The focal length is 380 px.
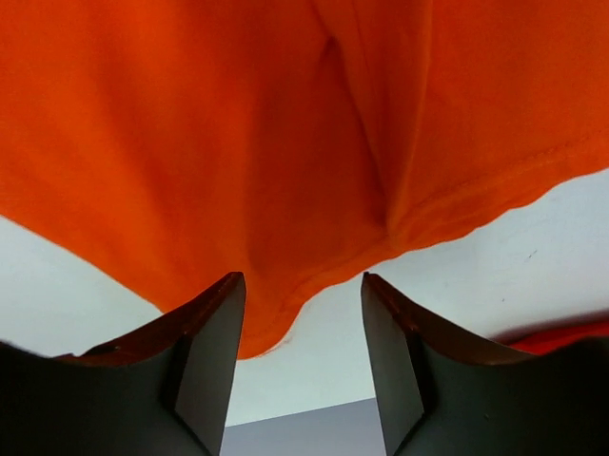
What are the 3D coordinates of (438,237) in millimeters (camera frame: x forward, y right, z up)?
(189, 69, -6)

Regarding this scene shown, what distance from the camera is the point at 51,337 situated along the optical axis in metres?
0.238

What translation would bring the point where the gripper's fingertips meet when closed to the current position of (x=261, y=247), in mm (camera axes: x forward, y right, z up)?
(34, -20, 11)

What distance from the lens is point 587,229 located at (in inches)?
7.72

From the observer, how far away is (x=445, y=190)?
0.531 feet

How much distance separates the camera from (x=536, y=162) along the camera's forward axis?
0.153 meters

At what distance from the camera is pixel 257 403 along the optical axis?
347 millimetres

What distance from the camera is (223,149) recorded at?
143mm

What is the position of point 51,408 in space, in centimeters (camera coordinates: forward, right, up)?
(4.2, -2.8, -2.1)

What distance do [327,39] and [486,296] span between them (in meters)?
0.194

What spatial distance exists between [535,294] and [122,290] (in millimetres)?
253

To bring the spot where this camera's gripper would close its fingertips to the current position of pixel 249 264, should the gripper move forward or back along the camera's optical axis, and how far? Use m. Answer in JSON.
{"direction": "forward", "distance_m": 0.042}

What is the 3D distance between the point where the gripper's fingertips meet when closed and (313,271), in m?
0.048

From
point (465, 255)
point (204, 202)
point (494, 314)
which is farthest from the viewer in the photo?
point (494, 314)

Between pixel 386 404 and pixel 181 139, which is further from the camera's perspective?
pixel 181 139

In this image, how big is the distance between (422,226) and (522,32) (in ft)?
0.287

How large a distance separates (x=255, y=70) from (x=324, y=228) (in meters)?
0.079

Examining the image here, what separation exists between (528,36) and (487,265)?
0.429ft

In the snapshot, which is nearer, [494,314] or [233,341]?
[233,341]

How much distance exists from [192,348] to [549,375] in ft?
0.214

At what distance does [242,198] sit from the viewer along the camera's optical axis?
6.34 inches

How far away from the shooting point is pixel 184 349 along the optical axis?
0.075 metres

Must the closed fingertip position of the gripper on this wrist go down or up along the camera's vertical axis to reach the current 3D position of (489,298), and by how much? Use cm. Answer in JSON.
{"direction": "down", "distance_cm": 2.6}

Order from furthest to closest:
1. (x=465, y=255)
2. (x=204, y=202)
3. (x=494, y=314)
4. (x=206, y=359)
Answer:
(x=494, y=314) → (x=465, y=255) → (x=204, y=202) → (x=206, y=359)

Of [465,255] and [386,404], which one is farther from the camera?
[465,255]

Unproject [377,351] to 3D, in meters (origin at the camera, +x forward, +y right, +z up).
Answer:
(0.111, 0.023, -0.037)

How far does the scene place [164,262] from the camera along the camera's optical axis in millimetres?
183
